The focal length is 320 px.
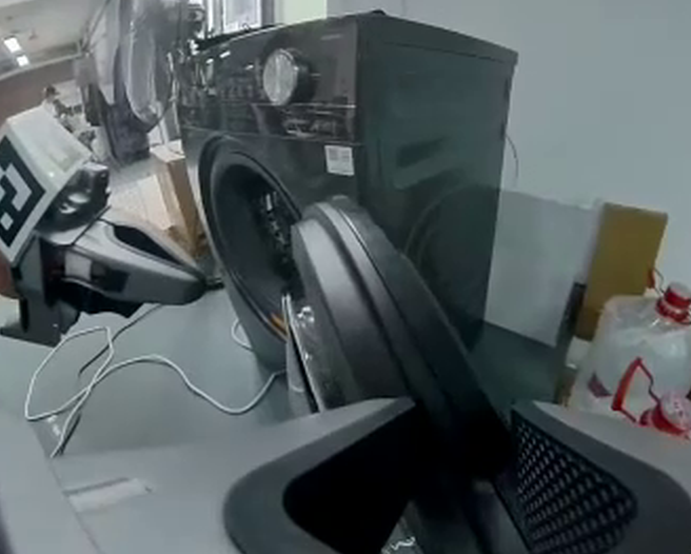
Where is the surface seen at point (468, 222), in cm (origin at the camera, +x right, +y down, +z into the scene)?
(24.9, -11.4, 61.5)

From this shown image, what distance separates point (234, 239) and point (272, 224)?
0.347 ft

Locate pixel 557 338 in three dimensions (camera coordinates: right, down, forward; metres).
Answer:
(0.650, 0.212, 0.844)

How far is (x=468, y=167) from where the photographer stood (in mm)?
533

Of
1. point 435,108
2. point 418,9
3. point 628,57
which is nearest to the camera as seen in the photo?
point 435,108

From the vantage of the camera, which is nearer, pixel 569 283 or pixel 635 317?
pixel 635 317

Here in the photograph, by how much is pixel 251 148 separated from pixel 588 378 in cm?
87.7

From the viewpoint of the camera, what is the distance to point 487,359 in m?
0.90

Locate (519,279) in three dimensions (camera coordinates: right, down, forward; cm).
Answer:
(50.0, 1.2, 83.3)

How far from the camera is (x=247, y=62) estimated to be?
390 millimetres

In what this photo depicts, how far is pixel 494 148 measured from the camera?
59.8cm

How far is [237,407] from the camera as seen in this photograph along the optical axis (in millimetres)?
942

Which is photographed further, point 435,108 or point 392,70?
point 435,108

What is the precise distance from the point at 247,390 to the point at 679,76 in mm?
1480

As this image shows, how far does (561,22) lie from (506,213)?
1.859ft

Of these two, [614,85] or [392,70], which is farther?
[614,85]

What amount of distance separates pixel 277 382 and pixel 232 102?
0.78 metres

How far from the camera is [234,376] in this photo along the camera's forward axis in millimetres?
1037

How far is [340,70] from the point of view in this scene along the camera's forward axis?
12.00 inches

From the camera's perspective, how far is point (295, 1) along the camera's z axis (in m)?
1.55

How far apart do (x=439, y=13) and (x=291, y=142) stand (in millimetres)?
833

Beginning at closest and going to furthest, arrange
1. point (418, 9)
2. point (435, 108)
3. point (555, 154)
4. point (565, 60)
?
point (435, 108) < point (565, 60) < point (555, 154) < point (418, 9)

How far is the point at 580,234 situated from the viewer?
635mm
